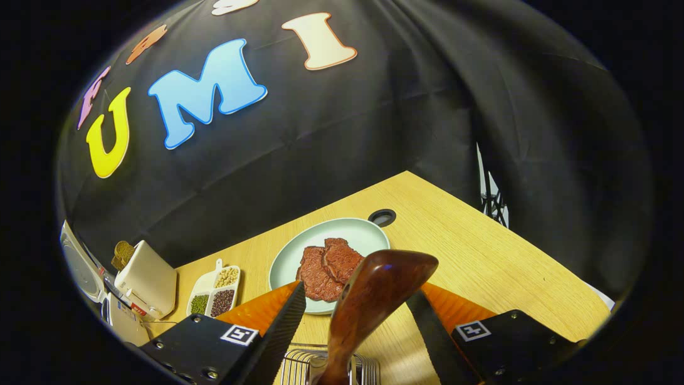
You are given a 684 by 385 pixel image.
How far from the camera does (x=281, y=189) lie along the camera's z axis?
1.872 ft

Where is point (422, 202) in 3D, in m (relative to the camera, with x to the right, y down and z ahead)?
(0.156, 0.021, 0.374)

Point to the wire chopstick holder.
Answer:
(326,384)

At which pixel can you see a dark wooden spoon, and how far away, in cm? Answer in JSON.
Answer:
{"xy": [367, 302], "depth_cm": 7.1}

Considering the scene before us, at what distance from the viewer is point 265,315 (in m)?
0.087

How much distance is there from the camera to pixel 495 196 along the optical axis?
1.871 feet

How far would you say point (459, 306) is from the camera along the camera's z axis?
3.30 inches

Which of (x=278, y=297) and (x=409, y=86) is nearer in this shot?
(x=278, y=297)

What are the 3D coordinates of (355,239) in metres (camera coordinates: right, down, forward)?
(0.021, 0.088, 0.327)

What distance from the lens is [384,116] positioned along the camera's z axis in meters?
0.547

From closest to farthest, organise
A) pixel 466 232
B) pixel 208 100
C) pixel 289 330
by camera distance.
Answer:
pixel 289 330, pixel 466 232, pixel 208 100

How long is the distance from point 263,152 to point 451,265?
528mm

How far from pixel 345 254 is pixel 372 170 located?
1.209 ft

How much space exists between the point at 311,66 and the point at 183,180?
53.1 cm

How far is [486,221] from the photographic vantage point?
0.852 ft

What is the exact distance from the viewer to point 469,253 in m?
0.226

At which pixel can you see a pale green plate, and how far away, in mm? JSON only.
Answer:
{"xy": [367, 228], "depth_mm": 327}

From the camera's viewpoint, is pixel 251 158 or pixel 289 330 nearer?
pixel 289 330

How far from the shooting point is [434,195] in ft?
1.242

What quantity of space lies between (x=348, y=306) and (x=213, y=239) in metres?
0.659
